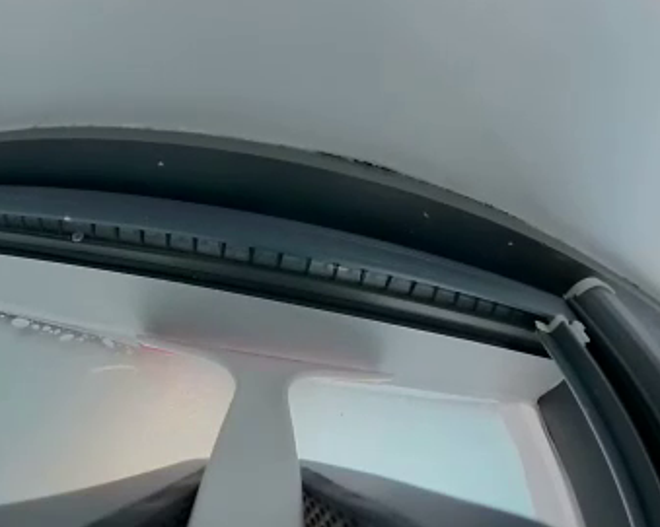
Is the surface at (x=36, y=226) farther from the camera than the surface at (x=304, y=102), or is it the other way around?
Answer:
Probably the surface at (x=304, y=102).
Is the surface at (x=489, y=92) farther from the camera than the surface at (x=26, y=253), or is it the other way around?
Answer:
Probably the surface at (x=489, y=92).
Is the surface at (x=322, y=193) farther from the camera than the surface at (x=195, y=249), or is it the other way around?
Answer:
Probably the surface at (x=322, y=193).
Does the surface at (x=6, y=327) fall at a range of less than 5 centimeters from the camera?
Answer:
no
Please estimate how far the surface at (x=195, y=249) lies from the surface at (x=322, y=193). No need to be exact.
Answer:
Best guess: 8 centimeters.
Compute the norm of the vector from the surface at (x=36, y=226) to the surface at (x=6, y=327). No need to be exact.
Answer:
Roughly 9 centimeters.
Now find how far the surface at (x=304, y=102) is from the surface at (x=26, y=253). No need to be exact.
Answer:
Looks like 20 centimeters.
